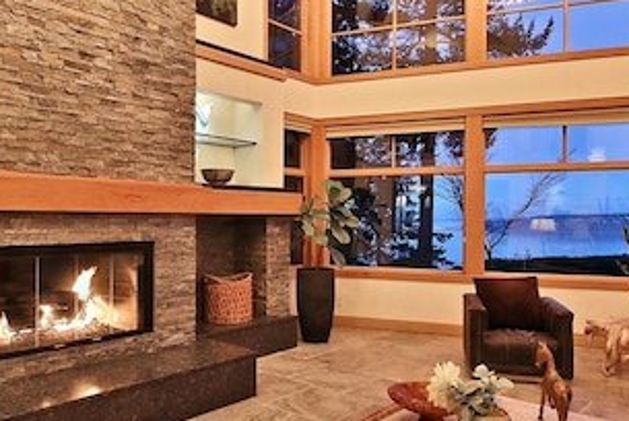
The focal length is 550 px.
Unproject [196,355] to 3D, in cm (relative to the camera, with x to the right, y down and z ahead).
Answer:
(-87, 107, 398)

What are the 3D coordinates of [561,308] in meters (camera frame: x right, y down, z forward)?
(1.99, 0.80, 4.65)

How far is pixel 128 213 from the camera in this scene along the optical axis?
3.93 m

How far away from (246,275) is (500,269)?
2.90 meters

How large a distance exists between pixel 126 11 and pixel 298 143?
3303mm

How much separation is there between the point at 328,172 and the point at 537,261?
259 centimetres

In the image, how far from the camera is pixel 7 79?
3.30 meters

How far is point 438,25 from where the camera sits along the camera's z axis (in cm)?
672

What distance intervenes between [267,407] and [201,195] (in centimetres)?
169

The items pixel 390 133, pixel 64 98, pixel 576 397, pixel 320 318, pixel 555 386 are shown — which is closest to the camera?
pixel 555 386

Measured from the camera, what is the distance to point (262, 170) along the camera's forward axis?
5.88m

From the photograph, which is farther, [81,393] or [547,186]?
[547,186]

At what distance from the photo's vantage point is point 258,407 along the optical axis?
3839 millimetres

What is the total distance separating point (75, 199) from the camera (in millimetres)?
3500

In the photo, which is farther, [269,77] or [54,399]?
[269,77]

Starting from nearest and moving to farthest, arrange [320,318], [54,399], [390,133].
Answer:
[54,399], [320,318], [390,133]

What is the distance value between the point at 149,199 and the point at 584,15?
5.05 metres

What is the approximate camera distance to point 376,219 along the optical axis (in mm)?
6848

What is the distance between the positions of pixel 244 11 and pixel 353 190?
2475mm

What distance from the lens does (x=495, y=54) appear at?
641 cm

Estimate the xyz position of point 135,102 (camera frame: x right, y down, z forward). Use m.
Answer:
(-1.33, -0.79, 4.01)

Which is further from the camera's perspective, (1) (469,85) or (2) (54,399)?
(1) (469,85)

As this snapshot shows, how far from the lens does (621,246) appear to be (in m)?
5.96
